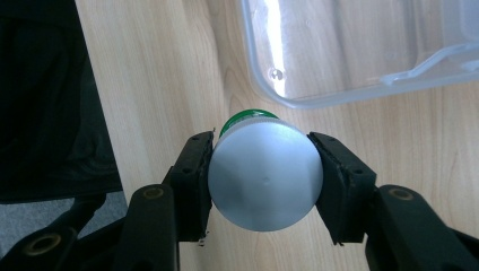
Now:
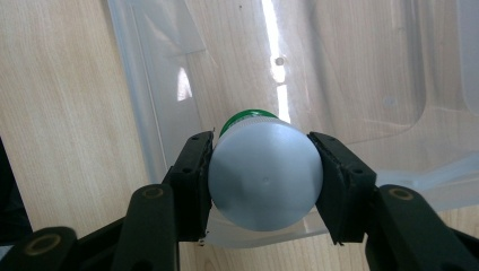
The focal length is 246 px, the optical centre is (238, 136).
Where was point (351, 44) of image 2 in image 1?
[362, 11]
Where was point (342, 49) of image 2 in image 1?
[355, 14]
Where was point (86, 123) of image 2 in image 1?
[159, 67]
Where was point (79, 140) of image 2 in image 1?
[153, 81]
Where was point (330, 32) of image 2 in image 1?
[346, 1]
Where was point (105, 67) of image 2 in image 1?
[177, 24]
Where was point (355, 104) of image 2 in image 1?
[364, 56]
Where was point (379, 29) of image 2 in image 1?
[382, 0]
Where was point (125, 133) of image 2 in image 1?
[190, 76]
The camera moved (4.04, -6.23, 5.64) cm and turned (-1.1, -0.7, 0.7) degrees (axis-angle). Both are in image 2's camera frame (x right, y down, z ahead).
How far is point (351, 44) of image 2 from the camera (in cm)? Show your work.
In image 1: (362, 11)
Lens distortion: small
Corrected for the turn = (362, 11) rotated by (1.1, 0.7, -0.7) degrees = (365, 3)
Shift in y = 3 − 44 = -41 px
Pixels from centre = 3 − 136 = -133 px
Depth = (focal length × move down − pixels from centre × move ahead) ÷ shift = (246 × (-6.23) − (-133) × 5.64) ÷ (-41) = (-1532.58 − (-750.12)) ÷ (-41) = -782.46 ÷ (-41) = 19.1 cm
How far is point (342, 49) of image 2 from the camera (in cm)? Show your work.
In image 1: (355, 14)
Lens distortion: small
Corrected for the turn = (355, 14) rotated by (1.1, 0.7, -0.7) degrees = (358, 6)
Shift in y = 6 − 49 = -43 px
Pixels from centre = 6 − 136 = -130 px
Depth = (focal length × move down − pixels from centre × move ahead) ÷ shift = (246 × (-6.23) − (-130) × 5.64) ÷ (-43) = (-1532.58 − (-733.2)) ÷ (-43) = -799.38 ÷ (-43) = 18.6 cm
